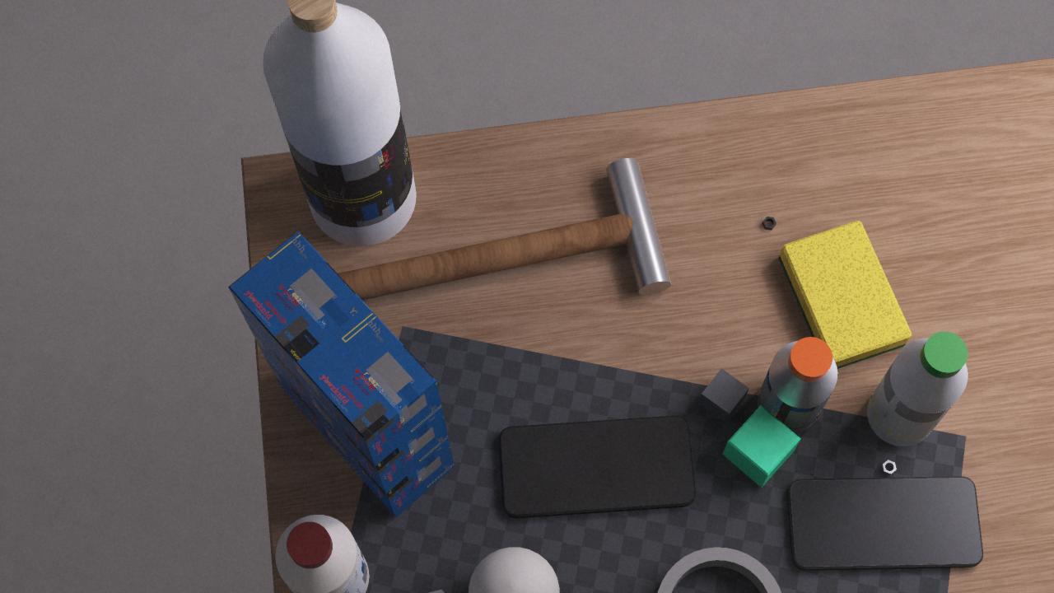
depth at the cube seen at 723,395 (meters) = 1.24
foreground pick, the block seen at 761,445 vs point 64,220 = block seen at 761,445
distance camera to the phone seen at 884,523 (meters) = 1.22
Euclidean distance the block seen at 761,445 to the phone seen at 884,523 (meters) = 0.11
